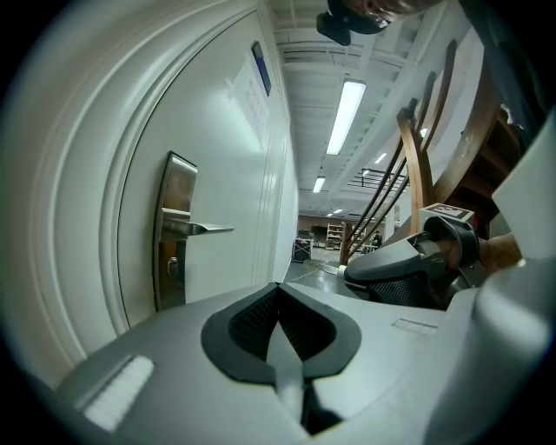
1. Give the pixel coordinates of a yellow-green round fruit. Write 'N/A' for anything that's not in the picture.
N/A
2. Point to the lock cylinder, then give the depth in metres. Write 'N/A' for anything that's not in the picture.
(173, 266), 0.20 m
